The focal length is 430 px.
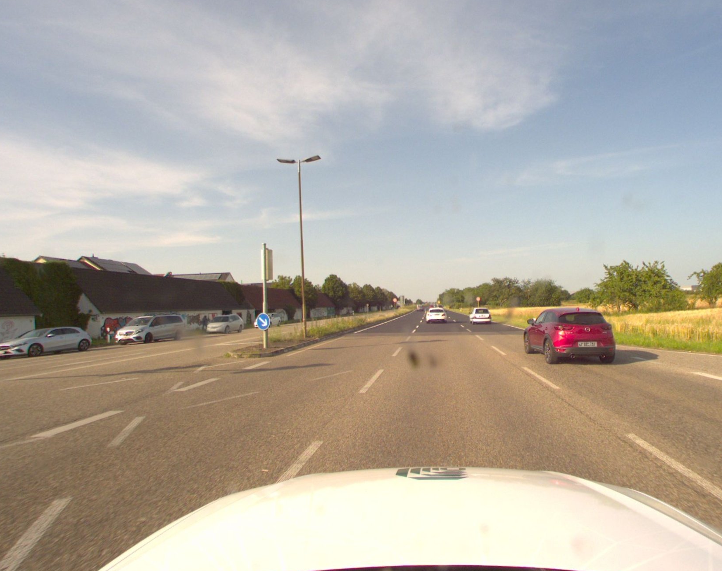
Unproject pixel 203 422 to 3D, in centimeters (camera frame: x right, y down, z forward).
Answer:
(-212, 188, 622)

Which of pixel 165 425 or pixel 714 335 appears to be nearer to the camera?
pixel 165 425

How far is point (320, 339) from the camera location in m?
20.9

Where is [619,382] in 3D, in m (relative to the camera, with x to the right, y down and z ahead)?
(5.11, 1.89, 7.68)

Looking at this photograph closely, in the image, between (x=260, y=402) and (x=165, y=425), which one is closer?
(x=165, y=425)

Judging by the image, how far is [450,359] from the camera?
12397 millimetres

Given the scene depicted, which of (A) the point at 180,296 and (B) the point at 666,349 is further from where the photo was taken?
(A) the point at 180,296

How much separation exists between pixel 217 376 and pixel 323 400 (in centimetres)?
435

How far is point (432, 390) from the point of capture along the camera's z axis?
7714mm

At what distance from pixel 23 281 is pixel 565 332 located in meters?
41.0

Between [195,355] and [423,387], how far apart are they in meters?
10.5

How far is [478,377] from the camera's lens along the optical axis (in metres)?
8.81

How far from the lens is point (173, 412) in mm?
6866

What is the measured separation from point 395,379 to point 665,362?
7430 mm

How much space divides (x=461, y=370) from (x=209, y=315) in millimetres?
53373

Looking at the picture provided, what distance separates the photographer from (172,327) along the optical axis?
33.2m

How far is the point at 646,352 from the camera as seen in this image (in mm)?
12566

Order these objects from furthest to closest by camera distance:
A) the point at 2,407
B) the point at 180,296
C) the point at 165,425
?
1. the point at 180,296
2. the point at 2,407
3. the point at 165,425

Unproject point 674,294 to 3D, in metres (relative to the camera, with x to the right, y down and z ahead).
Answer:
(28.10, 0.71, 34.47)

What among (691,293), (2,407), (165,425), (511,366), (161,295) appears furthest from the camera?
(161,295)

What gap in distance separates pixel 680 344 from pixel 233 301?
61572 mm

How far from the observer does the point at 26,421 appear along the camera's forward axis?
6.91 m

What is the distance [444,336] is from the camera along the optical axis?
21.7 m
